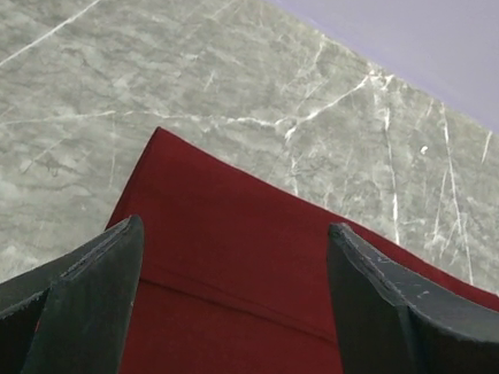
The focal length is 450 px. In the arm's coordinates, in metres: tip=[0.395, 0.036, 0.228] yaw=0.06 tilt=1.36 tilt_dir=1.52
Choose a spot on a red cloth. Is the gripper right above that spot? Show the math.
Red cloth: at (231, 367)
Spot straight below the gripper: (109, 317)
Offset right in the picture: about 0.096 m
Offset up in the picture: about -0.030 m
Picture right, in the arm's axes = (cos(yaw), sin(yaw)) = (cos(0.06), sin(0.06)) = (0.998, 0.060)
Picture up, in the arm's axes = (-sin(yaw), cos(yaw)) = (-0.060, 0.998)
Move = offset right * picture right + offset up * picture up = 0.096 * (0.998, 0.060) + (-0.030) * (-0.060, 0.998) = (0.098, -0.024) m
Target = tip + move = (0.395, 0.036) + (0.098, -0.024) = (0.493, 0.012) m
Length of the move = sqrt(0.098^2 + (-0.024)^2) = 0.101 m
Lined up (within 0.02 m)? 0.101 >= 0.02, so no
